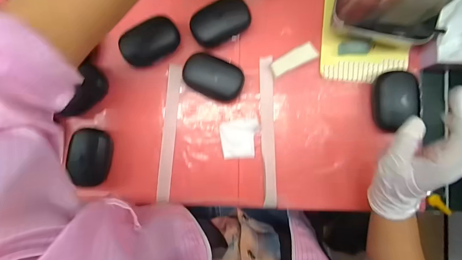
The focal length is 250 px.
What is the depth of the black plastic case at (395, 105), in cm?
34.3
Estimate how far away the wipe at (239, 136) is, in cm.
37.2
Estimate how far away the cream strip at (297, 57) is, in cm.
37.0
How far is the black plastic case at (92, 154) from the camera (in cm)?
36.3
